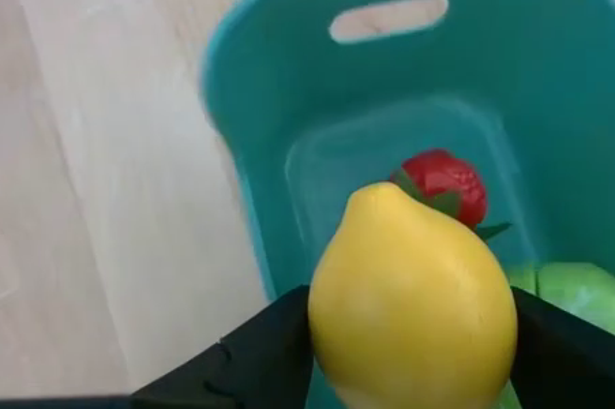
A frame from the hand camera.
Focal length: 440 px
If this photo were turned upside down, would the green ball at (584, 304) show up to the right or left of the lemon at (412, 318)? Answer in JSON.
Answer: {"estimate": "left"}
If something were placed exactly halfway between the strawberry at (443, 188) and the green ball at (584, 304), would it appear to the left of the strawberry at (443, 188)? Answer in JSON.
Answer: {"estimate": "no"}
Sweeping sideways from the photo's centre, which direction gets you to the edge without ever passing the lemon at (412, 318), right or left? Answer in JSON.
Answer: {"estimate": "left"}
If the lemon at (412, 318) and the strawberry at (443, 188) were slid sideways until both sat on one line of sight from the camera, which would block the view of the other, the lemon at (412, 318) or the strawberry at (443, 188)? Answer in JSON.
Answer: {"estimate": "the lemon"}
